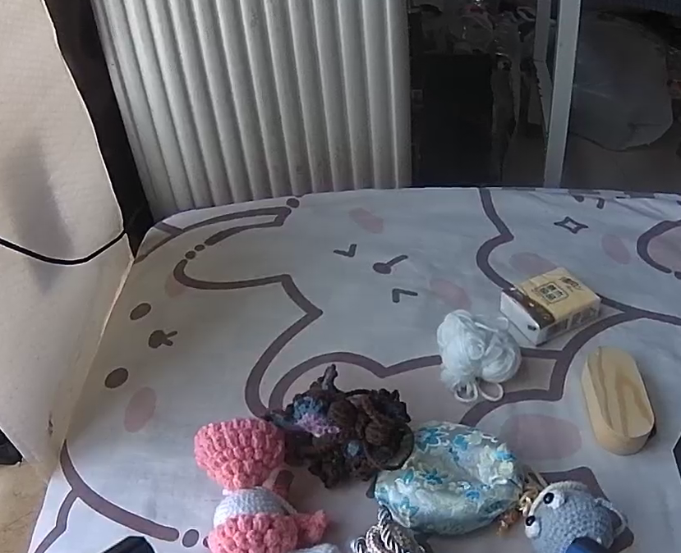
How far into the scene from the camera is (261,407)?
1.575 ft

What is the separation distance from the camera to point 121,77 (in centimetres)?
67.3

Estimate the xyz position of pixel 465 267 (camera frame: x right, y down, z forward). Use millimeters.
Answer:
(121, -11, 594)

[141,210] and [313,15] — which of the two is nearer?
[313,15]

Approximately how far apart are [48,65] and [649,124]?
3.536 feet

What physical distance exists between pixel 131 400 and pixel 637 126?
1.07m

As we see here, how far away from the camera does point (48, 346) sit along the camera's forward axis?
49.5 centimetres

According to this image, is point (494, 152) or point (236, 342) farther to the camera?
point (494, 152)

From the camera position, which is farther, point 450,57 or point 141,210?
point 450,57

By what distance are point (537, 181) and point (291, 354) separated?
715 millimetres

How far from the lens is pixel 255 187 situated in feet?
2.50

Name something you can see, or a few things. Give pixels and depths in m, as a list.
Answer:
- grey crochet toy (575, 520): 0.323 m
- pink crochet doll (252, 508): 0.357 m
- blue floral pouch (448, 479): 0.379 m
- white ribbed suitcase (250, 40): 0.642 m
- yellow tissue pack (554, 303): 0.507 m
- wooden oval block (618, 401): 0.421 m

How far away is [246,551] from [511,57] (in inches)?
34.24

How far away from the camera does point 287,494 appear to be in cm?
41.3

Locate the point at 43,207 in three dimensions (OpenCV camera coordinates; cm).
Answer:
(-26.1, -7.1, 50.0)

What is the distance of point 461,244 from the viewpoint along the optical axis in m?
0.62

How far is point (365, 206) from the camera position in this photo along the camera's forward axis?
2.227 ft

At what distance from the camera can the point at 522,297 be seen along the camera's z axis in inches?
20.28
